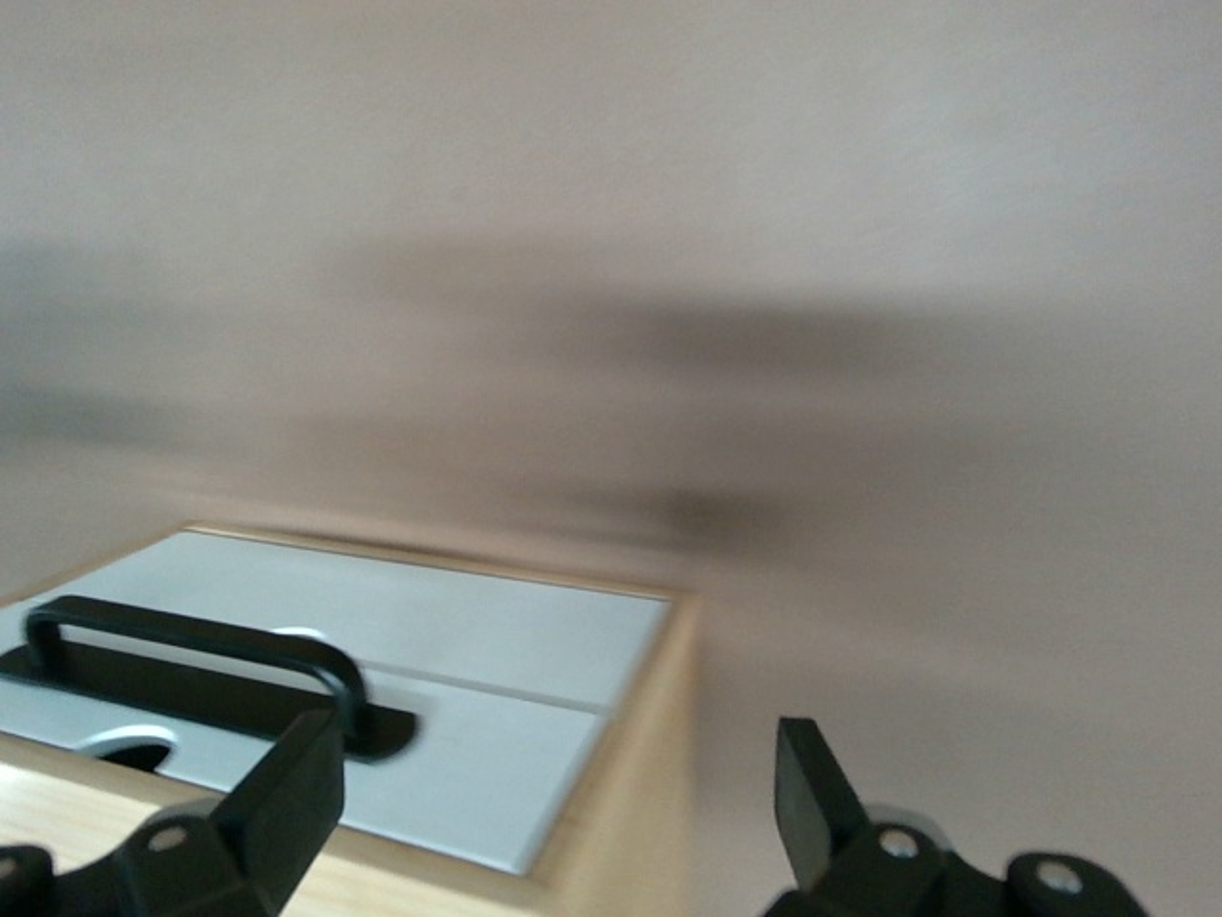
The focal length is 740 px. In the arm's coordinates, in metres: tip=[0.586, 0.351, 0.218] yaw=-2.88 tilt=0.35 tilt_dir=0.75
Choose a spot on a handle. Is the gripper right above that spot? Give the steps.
Handle: at (298, 654)
Spot straight below the gripper: (726, 466)
Gap right in the image ~ -0.133 m
Gap up in the image ~ -0.041 m
Image right, in the arm's axes = (cos(yaw), sin(yaw)) = (cos(-2.88), sin(-2.88)) = (-0.966, -0.259)
Image up, in the arm's axes = (-sin(yaw), cos(yaw)) = (0.259, -0.966)
Move = gap right * image right + gap up * image up = -0.133 * (-0.966, -0.259) + (-0.041) * (0.259, -0.966) = (0.118, 0.074) m
Target = tip + move = (0.586, 0.351) + (0.118, 0.074) = (0.704, 0.425) m
Distance to move = sqrt(0.118**2 + 0.074**2) = 0.139 m
Lined up (within 0.02 m)? 0.139 >= 0.02, so no
